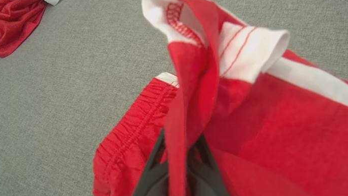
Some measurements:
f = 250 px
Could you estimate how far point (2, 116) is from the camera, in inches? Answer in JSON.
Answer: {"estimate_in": 11.7}
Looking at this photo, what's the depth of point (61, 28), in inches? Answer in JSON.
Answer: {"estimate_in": 13.3}
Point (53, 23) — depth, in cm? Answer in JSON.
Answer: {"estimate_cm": 35.2}
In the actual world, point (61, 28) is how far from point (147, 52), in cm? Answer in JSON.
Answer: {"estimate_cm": 15.9}
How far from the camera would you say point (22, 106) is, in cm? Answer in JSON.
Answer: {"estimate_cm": 29.1}
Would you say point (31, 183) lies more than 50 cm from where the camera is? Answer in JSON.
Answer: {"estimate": false}
